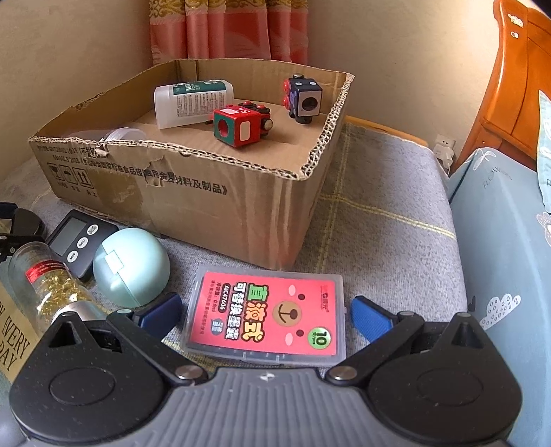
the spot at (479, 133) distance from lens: 0.650 m
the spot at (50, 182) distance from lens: 0.184 m
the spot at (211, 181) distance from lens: 0.121 m
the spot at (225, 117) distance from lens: 0.214 m
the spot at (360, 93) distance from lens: 0.894 m
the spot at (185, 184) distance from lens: 0.128 m
